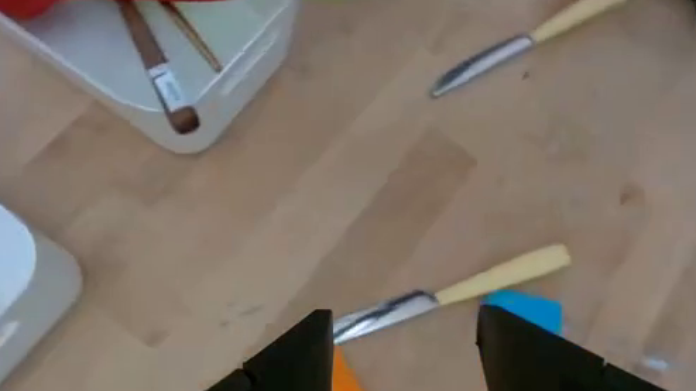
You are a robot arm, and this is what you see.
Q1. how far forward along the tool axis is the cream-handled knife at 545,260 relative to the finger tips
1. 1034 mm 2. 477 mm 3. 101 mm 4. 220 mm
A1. 4. 220 mm

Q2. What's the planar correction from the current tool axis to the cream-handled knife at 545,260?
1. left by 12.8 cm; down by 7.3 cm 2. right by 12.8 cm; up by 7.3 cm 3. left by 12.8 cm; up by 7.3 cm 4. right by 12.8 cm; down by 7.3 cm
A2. 4. right by 12.8 cm; down by 7.3 cm

